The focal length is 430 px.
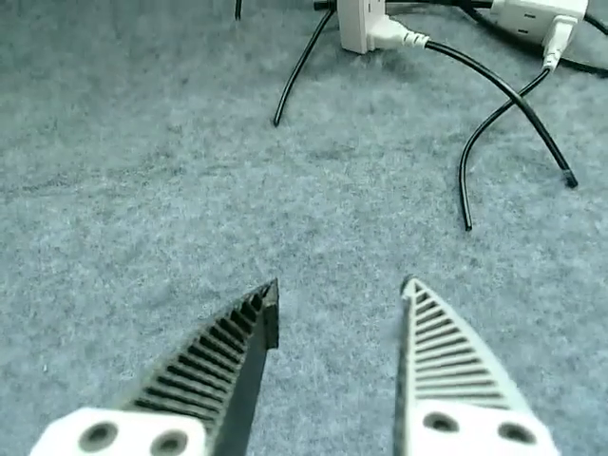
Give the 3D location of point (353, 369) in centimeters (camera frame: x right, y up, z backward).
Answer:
(2.4, -6.7, -20.4)

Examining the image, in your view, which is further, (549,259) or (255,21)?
(255,21)

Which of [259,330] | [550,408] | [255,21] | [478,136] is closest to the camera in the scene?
[259,330]

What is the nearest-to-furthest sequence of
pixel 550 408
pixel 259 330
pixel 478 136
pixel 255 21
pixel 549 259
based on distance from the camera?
pixel 259 330 → pixel 550 408 → pixel 549 259 → pixel 478 136 → pixel 255 21

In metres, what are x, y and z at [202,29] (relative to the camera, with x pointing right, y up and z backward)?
(-0.064, 0.127, -0.275)

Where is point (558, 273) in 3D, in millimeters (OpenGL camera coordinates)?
(127, -22, -215)

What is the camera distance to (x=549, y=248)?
0.22m

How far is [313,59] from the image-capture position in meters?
0.27

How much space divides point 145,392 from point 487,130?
0.23 meters

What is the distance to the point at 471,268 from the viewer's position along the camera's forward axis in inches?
8.58

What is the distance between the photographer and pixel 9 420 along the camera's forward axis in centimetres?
20.1

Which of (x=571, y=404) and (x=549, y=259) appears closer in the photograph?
(x=571, y=404)

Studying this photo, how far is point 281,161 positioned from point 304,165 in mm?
13

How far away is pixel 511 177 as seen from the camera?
0.23 meters

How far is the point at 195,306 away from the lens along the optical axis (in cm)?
21.7

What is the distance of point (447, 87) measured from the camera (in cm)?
25.3

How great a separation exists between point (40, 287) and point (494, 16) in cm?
30.8

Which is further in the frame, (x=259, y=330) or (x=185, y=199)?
(x=185, y=199)

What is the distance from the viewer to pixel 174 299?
0.715 ft

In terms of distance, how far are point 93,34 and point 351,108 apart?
174mm

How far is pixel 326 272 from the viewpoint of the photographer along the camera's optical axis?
220mm

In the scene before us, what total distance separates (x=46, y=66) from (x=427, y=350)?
0.29 metres

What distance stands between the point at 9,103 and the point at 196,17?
126mm
